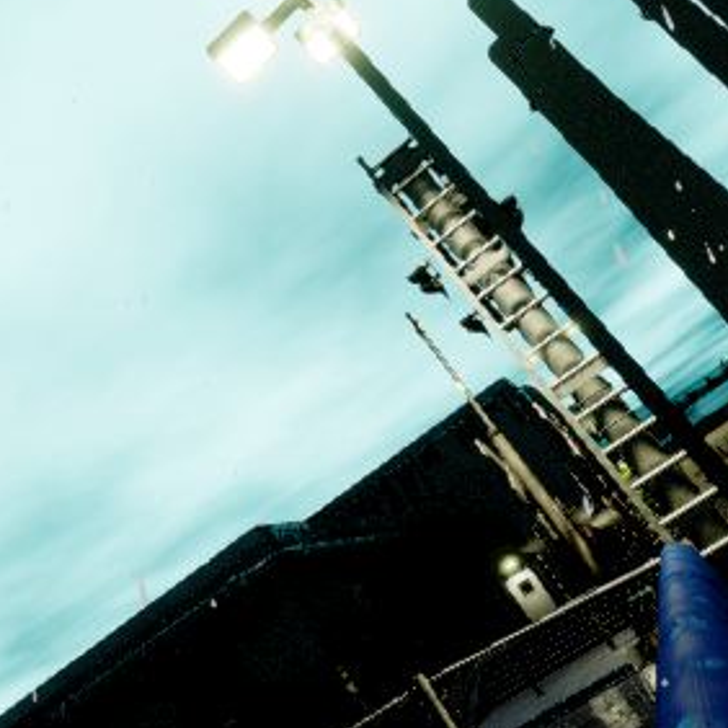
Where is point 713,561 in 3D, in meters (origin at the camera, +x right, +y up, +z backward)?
(3.75, -2.16, -10.02)

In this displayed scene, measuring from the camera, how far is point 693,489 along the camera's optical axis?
400 inches

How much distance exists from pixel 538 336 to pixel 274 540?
26.2m

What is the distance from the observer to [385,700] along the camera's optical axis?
3655 centimetres

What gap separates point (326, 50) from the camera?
1033cm

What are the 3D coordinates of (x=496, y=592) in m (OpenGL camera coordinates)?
(6.47, -11.85, -45.54)

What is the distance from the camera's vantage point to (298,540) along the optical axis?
3808 cm

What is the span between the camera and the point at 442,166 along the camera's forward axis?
8.49 meters

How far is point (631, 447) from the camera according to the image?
407 inches

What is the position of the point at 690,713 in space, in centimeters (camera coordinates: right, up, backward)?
(33, -36, -95)

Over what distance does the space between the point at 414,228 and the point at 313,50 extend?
105 inches

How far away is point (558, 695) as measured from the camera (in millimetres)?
28181

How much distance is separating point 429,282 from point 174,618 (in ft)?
86.5

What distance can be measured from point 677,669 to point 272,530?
34.9 metres

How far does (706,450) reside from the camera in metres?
7.45

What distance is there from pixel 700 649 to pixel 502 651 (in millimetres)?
39919

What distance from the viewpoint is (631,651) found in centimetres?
1141
